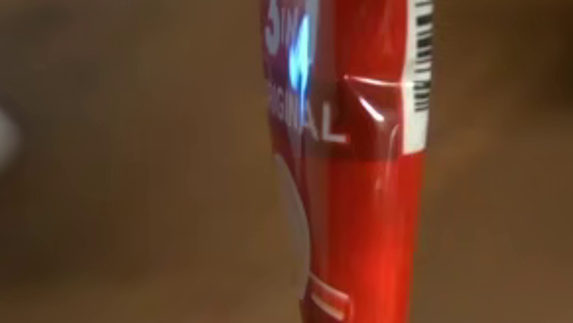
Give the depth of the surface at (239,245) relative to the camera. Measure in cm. 34.7 cm
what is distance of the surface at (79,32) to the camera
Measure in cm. 39.3 cm
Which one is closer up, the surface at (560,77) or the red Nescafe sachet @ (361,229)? the red Nescafe sachet @ (361,229)
